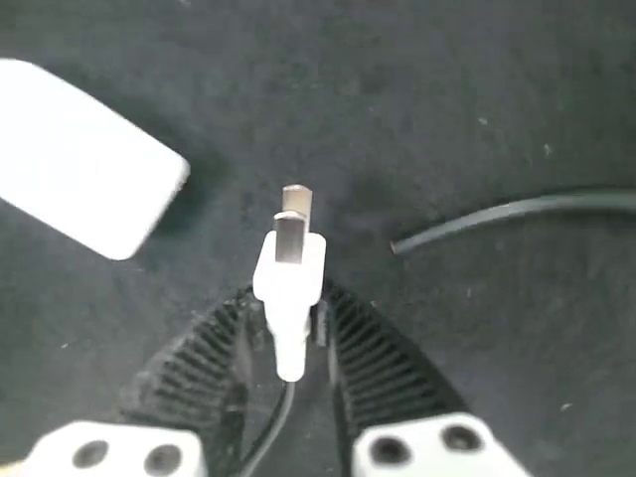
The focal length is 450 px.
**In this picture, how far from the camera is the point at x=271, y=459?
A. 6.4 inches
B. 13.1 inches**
A

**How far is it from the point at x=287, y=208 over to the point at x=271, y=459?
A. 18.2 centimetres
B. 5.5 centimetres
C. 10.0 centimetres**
C

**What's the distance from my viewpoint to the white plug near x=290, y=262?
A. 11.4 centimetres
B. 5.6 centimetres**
A

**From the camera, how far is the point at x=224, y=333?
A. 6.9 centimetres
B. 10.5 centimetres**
B

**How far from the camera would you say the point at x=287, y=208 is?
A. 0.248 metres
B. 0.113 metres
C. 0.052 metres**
B

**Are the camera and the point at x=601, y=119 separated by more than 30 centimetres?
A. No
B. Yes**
A

